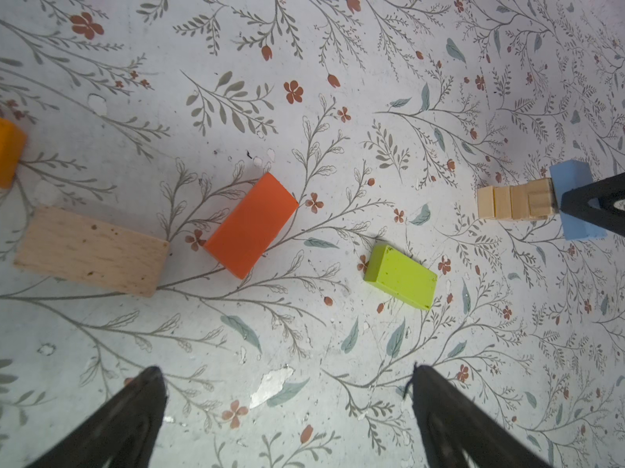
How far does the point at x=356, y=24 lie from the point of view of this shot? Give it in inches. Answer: 9.1 in
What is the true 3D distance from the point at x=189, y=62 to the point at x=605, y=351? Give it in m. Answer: 0.585 m
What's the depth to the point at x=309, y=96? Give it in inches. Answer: 8.0 in
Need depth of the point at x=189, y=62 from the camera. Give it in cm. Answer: 16.3 cm
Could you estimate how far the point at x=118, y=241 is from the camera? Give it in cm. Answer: 12.7 cm
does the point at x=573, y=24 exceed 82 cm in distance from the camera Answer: no
